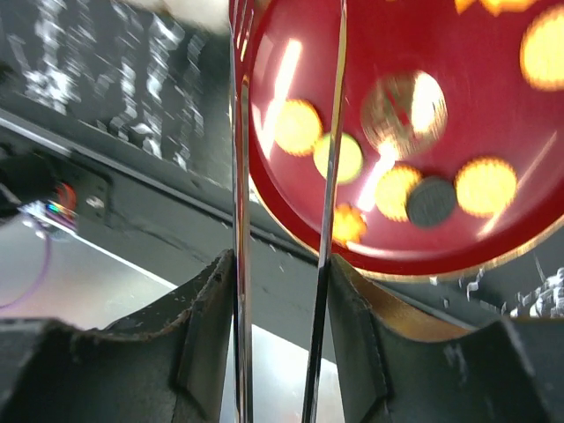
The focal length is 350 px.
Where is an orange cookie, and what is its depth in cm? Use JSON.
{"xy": [349, 225], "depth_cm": 34.2}
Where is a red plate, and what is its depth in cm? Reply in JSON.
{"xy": [506, 119], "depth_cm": 27.8}
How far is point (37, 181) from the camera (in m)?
0.414
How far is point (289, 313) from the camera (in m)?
0.420
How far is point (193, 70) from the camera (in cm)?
34.4
